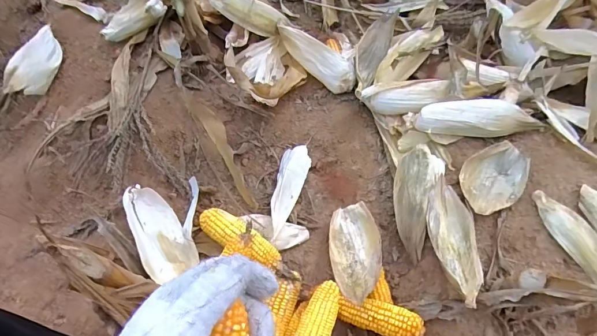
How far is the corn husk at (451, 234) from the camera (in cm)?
59.9
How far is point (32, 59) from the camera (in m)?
0.831
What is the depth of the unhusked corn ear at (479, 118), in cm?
73.3
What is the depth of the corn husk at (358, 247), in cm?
65.0
